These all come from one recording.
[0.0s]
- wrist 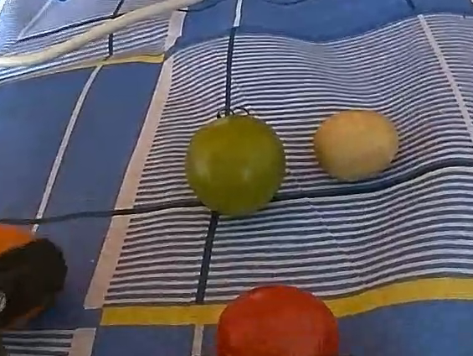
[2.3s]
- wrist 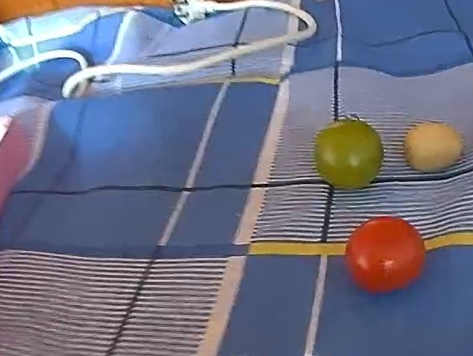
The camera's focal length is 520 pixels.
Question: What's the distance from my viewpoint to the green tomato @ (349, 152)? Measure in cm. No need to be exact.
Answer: 23 cm, roughly.

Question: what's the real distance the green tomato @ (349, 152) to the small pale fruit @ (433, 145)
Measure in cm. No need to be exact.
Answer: ~4 cm

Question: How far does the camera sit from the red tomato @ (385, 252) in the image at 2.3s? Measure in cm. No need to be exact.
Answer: I'd say 19 cm.

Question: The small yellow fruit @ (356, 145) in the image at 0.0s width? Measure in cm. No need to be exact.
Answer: Around 3 cm, I'd say.

